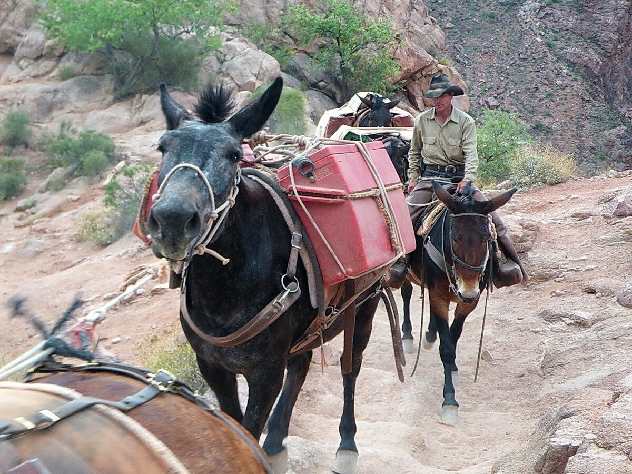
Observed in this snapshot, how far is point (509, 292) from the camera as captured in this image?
9.29 m

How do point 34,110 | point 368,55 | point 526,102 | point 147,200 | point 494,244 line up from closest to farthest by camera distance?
1. point 147,200
2. point 494,244
3. point 34,110
4. point 368,55
5. point 526,102

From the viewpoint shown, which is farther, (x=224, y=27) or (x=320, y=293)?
(x=224, y=27)

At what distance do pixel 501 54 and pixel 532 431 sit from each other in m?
43.8

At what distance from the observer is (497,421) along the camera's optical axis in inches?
217

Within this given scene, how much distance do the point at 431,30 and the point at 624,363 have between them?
29.8m

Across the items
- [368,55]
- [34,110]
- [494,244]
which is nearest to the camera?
[494,244]

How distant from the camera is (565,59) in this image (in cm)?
4450

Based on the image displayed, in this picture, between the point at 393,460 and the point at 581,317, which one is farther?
the point at 581,317

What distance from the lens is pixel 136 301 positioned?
1002 centimetres

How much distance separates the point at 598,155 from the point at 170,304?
35.9 m

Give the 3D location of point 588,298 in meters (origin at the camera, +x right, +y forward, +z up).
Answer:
(3.48, 7.71, -0.79)

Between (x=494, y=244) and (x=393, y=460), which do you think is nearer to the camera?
(x=393, y=460)

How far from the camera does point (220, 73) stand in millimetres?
22984

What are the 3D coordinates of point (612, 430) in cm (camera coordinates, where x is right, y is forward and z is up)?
(154, 315, -101)

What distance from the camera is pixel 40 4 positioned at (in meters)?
23.4

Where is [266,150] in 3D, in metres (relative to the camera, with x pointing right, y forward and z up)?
(-0.33, 4.04, 0.58)

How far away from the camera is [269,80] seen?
22297mm

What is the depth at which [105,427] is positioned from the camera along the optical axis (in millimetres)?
1594

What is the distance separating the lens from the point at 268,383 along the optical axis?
313 centimetres

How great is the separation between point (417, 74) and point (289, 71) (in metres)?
6.11

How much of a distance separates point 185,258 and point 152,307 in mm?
7236

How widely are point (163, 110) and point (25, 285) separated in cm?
985
